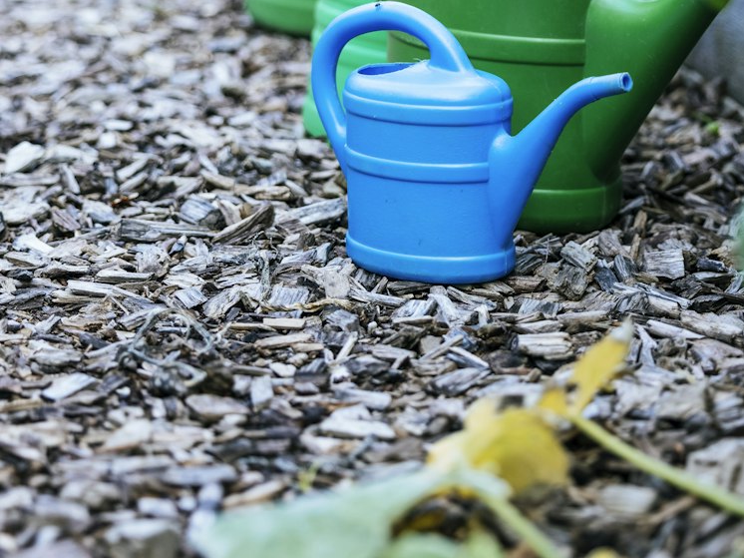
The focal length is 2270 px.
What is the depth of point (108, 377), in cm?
166.3
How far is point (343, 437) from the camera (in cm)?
158.3
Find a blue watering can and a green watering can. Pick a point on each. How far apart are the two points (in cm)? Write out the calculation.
Blue watering can: pixel (434, 150), depth ≈ 177.8 cm
Green watering can: pixel (536, 0), depth ≈ 188.1 cm
Gap across the image ≈ 14.3 cm
Depth gap = 188.1 - 177.8 = 10.3 cm
Total distance = sqrt(gap across the image^2 + depth gap^2) = sqrt(14.3^2 + 10.3^2) = 17.6 cm
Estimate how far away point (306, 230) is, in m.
1.94
